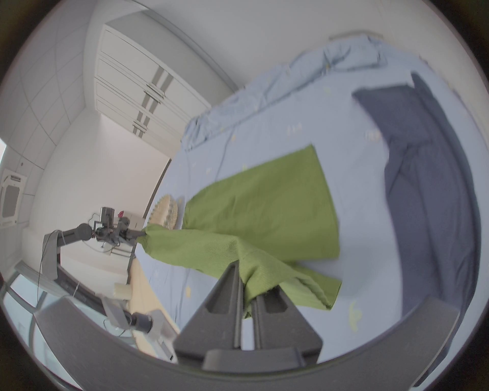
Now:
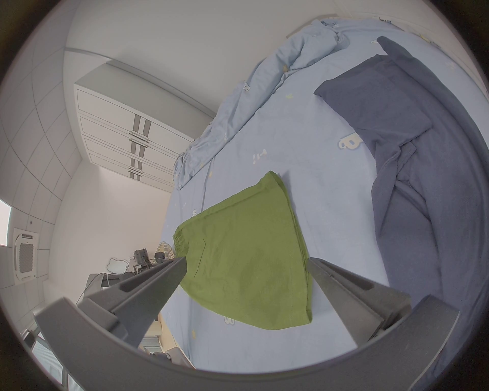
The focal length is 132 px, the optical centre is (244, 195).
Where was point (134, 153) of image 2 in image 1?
[145, 106]
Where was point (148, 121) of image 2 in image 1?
[170, 76]
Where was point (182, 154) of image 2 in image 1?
[197, 117]
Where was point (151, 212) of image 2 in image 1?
[146, 172]
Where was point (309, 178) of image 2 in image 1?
[340, 152]
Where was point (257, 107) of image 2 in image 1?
[293, 89]
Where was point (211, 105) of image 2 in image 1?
[234, 77]
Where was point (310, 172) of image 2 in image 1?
[340, 149]
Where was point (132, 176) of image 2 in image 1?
[135, 131]
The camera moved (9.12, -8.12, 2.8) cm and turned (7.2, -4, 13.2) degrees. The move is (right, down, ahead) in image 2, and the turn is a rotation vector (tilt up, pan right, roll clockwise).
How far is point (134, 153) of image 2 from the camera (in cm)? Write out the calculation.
Match in image 1: (145, 106)
Lens distortion: too large to triangulate
Depth ≈ 134.2 cm
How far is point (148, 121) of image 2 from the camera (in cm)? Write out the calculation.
Match in image 1: (170, 76)
Lens distortion: too large to triangulate
Depth ≈ 97.3 cm
